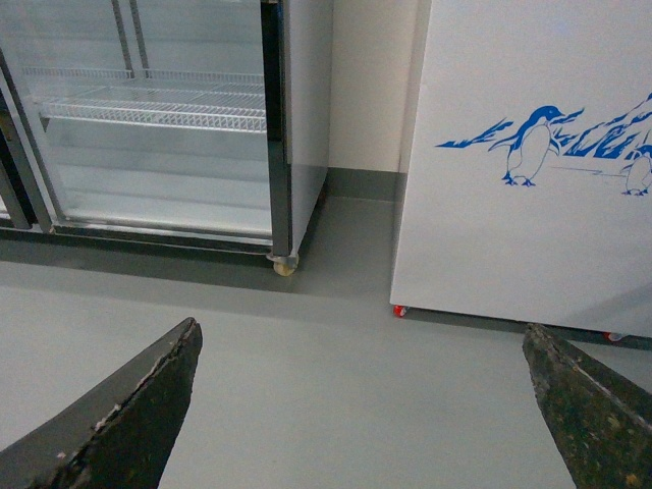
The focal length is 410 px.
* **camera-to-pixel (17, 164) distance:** 794 mm
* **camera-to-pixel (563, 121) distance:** 555 mm
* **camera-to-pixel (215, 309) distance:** 862 mm
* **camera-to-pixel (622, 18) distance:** 479 mm
